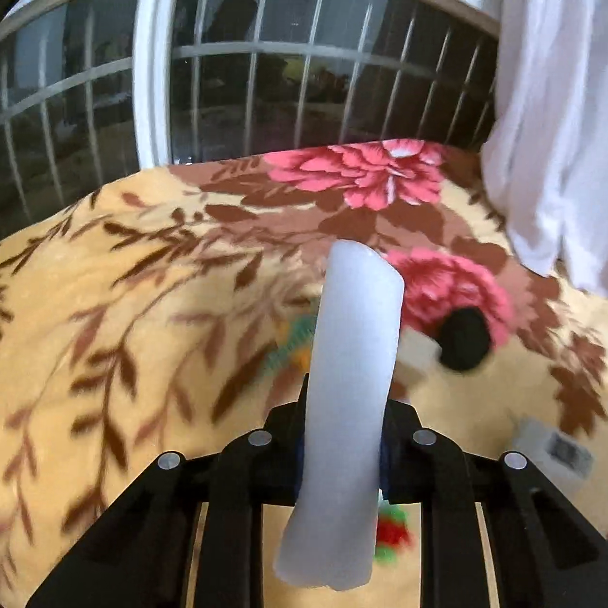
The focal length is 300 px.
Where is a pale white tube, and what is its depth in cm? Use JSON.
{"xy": [351, 408], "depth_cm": 8.1}
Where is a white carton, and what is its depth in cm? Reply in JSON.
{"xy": [555, 447], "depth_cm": 16.4}
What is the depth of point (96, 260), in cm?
26.2
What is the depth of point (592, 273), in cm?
44.0
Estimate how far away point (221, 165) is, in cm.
42.8
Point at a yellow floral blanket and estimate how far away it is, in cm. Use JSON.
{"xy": [99, 311], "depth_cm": 22.6}
